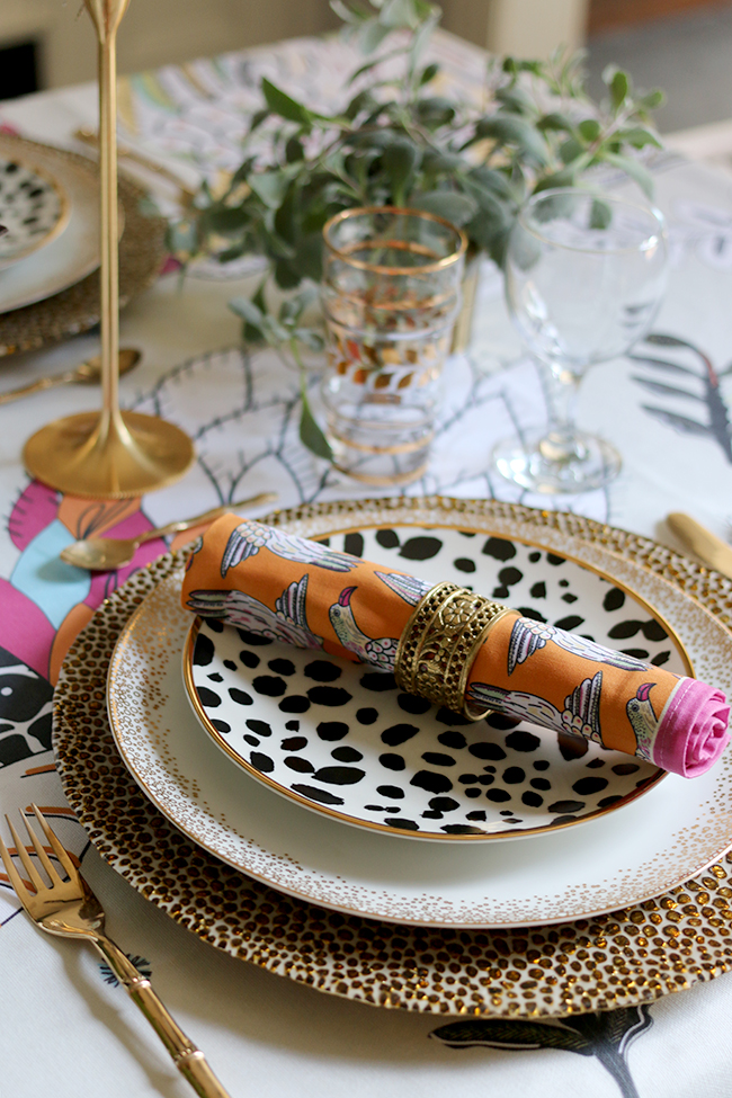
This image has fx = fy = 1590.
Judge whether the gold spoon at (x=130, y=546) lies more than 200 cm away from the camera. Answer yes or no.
No.
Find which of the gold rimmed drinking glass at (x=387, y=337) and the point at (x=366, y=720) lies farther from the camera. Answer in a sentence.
Comparing the point at (x=366, y=720) and the gold rimmed drinking glass at (x=387, y=337), the more distant object is the gold rimmed drinking glass at (x=387, y=337).
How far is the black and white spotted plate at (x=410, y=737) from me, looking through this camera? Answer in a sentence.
The distance from the camera to the black and white spotted plate at (x=410, y=737) is 60.6 cm.
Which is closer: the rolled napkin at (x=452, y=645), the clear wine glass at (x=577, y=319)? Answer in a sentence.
Of the rolled napkin at (x=452, y=645) and the clear wine glass at (x=577, y=319), nearest the camera position is the rolled napkin.
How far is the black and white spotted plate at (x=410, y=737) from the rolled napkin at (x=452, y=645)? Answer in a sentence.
A straight line from the black and white spotted plate at (x=410, y=737) to the rolled napkin at (x=452, y=645) would be 3.8 cm long.
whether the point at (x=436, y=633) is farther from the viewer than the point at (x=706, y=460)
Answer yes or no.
No.
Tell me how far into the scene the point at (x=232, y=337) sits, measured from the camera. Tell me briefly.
The point at (x=232, y=337) is at a depth of 88.2 cm.
